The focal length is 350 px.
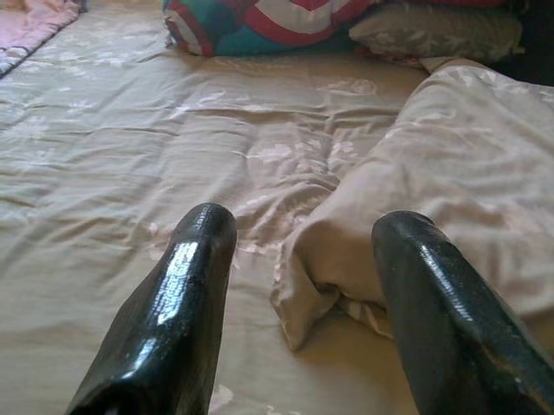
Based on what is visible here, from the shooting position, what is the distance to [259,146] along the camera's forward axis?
58.0cm

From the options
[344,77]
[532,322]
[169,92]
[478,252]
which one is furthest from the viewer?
[344,77]

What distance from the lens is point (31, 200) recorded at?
44.7 centimetres

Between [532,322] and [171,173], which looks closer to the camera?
[532,322]

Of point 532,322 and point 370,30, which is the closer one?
point 532,322

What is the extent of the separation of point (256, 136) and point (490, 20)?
0.64 meters

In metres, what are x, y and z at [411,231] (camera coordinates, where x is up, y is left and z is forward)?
(-0.006, -0.033, 0.086)

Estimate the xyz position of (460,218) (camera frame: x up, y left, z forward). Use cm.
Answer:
(-1.0, -16.3, 30.4)

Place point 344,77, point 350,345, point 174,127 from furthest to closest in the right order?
point 344,77 → point 174,127 → point 350,345

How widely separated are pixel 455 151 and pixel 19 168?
59.1cm

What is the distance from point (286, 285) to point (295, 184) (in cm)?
21.7

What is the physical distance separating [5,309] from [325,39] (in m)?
0.81

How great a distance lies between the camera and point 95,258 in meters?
0.38

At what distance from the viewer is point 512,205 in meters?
0.32

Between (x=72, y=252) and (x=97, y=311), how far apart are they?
3.61 inches

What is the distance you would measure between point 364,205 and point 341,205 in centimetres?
2.1

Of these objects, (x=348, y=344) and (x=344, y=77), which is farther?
(x=344, y=77)

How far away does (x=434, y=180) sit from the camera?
34.5 cm

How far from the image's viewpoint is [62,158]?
1.697 ft

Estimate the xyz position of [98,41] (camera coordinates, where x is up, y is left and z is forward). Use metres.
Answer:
(0.424, 0.455, 0.870)

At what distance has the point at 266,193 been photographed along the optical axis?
1.597 ft

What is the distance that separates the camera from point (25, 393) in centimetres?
28.1

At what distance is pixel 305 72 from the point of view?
2.618 ft
